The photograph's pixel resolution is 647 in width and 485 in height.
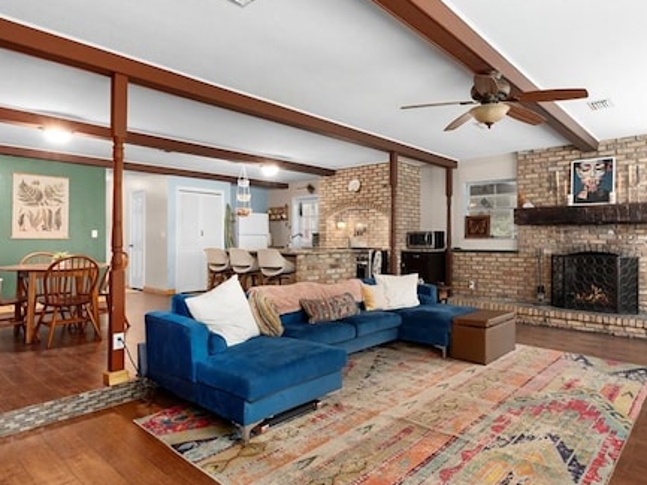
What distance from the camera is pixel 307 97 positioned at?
427cm

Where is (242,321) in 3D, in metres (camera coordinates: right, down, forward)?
(-0.58, 0.59, 3.27)

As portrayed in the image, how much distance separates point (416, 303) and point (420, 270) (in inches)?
93.7

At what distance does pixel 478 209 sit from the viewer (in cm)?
700

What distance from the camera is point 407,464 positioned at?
7.29ft

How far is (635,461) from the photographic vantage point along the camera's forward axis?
2128mm

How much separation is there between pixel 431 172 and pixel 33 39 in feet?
19.8

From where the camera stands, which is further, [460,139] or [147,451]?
[460,139]

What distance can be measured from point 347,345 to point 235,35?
2.68 meters

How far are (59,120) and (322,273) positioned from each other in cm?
379

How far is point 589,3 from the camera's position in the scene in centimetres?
236

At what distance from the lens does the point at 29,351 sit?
4.43 meters

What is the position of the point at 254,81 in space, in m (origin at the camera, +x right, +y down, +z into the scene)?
(-0.59, -1.44, 3.89)

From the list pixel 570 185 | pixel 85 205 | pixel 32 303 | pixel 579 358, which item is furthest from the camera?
pixel 85 205

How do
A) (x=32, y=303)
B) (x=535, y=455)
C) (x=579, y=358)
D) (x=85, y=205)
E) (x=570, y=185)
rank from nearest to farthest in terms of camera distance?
1. (x=535, y=455)
2. (x=579, y=358)
3. (x=32, y=303)
4. (x=570, y=185)
5. (x=85, y=205)

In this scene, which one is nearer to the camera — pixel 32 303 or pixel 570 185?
pixel 32 303

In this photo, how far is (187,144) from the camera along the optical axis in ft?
21.0

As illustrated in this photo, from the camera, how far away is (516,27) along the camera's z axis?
106 inches

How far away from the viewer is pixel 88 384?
134 inches

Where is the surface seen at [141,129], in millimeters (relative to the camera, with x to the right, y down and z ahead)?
(-2295, -1460, 5776)

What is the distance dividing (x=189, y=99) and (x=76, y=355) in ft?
8.62

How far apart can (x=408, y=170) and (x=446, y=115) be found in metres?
2.78

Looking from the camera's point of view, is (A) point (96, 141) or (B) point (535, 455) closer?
(B) point (535, 455)
